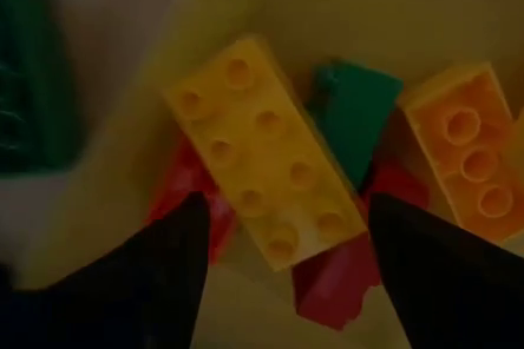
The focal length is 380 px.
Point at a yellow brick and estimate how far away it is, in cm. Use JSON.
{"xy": [237, 110], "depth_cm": 10.7}
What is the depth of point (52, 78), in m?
0.133
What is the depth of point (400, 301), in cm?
8.8
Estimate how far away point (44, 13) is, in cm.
13.3
